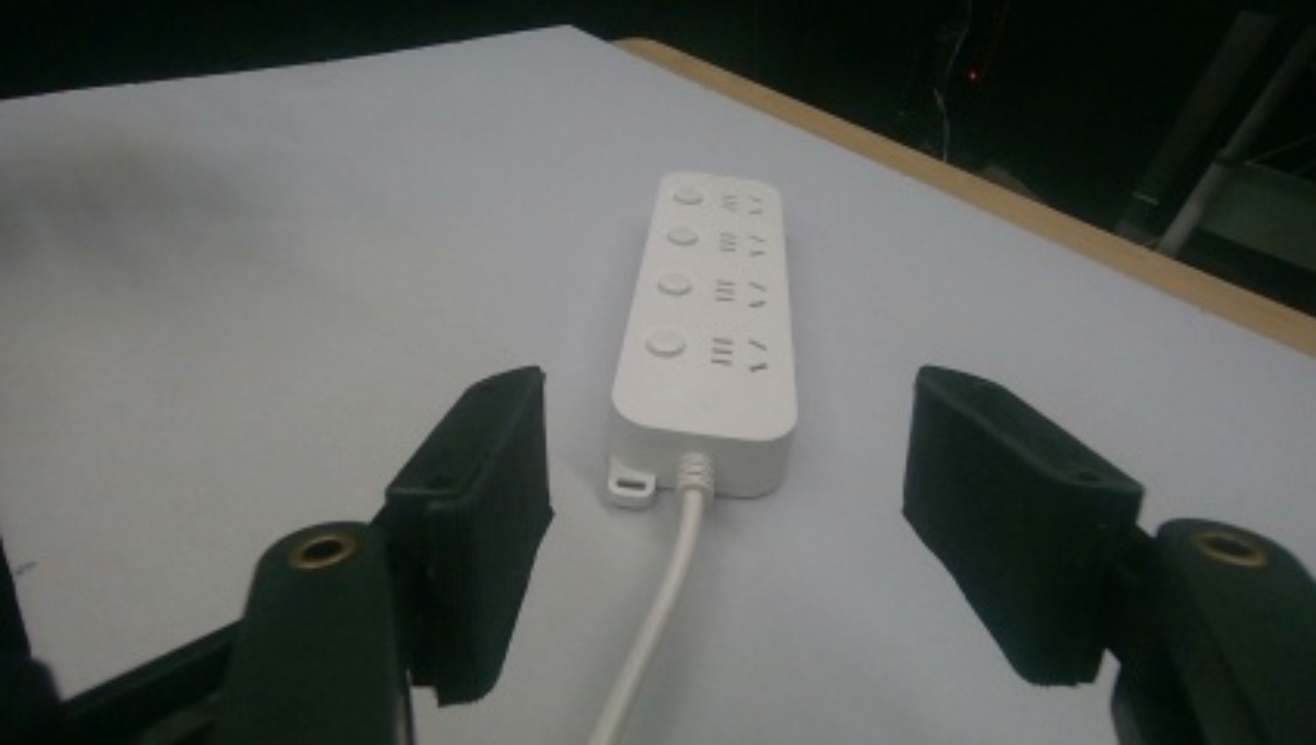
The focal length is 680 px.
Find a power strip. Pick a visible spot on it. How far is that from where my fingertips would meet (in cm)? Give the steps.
Where the fingertips would meet: at (710, 411), depth: about 11.2 cm
Power strip: at (706, 367), depth: about 25.3 cm
Ahead = object depth - fingertip depth = 25.3 - 11.2 = 14.1 cm
Right of the fingertips: about 1.0 cm
Down from the fingertips: about -0.8 cm
Total distance = sqrt(ahead^2 + right^2 + down^2) = sqrt(14.1^2 + 1.0^2 + (-0.8)^2) = 14.2 cm
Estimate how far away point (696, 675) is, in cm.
19.7
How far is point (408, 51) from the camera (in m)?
0.599
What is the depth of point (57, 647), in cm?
18.5
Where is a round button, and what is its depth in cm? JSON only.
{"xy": [665, 343], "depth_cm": 26.1}
